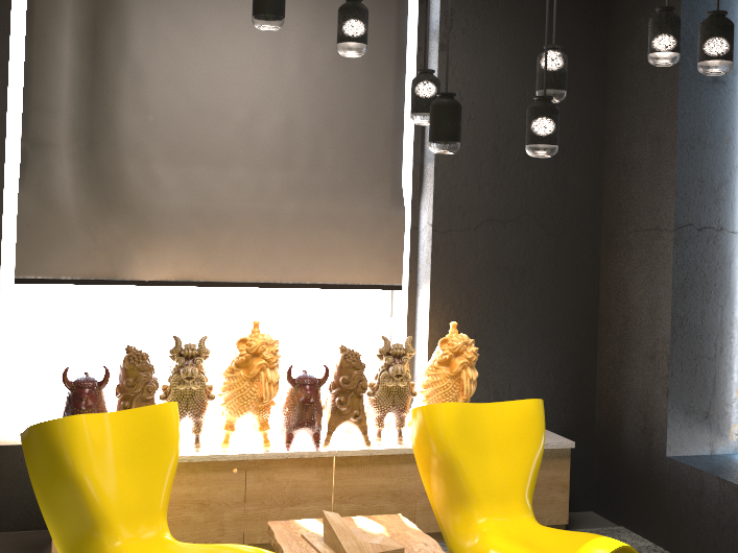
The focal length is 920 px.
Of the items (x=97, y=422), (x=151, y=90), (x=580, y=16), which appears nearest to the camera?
(x=97, y=422)

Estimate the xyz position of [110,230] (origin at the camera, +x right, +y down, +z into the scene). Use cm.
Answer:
(-140, -25, 492)

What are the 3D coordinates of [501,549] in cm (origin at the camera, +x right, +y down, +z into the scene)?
(52, 107, 375)

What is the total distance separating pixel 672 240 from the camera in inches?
198

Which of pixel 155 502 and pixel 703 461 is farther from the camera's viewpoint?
pixel 703 461

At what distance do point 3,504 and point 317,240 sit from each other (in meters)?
2.19

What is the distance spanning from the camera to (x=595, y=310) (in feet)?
18.6

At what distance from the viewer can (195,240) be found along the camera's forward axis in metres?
5.07

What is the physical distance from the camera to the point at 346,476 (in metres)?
4.80

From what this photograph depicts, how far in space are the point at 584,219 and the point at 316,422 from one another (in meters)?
2.11

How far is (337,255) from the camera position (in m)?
5.35

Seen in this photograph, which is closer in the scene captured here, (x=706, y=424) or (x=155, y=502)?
(x=155, y=502)

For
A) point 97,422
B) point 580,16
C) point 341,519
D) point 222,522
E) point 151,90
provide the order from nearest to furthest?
point 97,422 → point 341,519 → point 222,522 → point 151,90 → point 580,16

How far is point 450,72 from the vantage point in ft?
17.3

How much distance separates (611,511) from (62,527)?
3.28 meters

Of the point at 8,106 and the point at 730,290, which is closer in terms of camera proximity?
the point at 8,106

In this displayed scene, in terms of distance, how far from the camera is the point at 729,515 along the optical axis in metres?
4.62

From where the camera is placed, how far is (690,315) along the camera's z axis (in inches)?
200

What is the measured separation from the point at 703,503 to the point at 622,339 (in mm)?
1033

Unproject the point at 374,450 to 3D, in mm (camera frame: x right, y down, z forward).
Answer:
(24, 886, 4798)

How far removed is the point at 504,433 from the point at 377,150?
6.20 ft

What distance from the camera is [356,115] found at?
534 cm

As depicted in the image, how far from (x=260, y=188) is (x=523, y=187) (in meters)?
1.55
